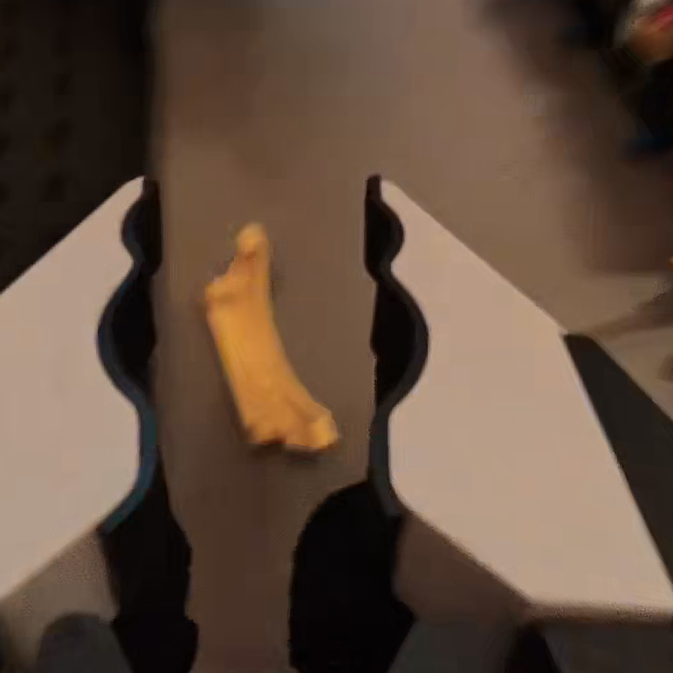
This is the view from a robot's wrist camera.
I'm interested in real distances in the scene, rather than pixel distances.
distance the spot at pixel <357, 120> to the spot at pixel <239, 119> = 44 millimeters.
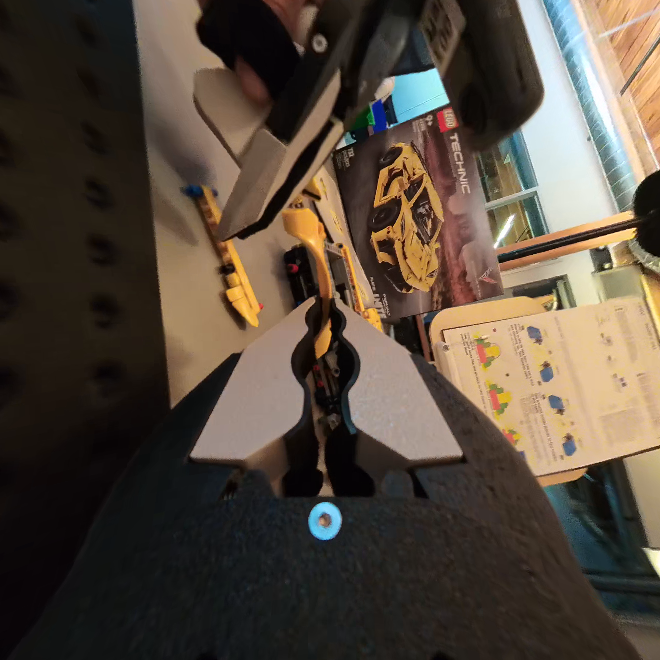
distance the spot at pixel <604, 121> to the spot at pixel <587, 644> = 4047 millimeters.
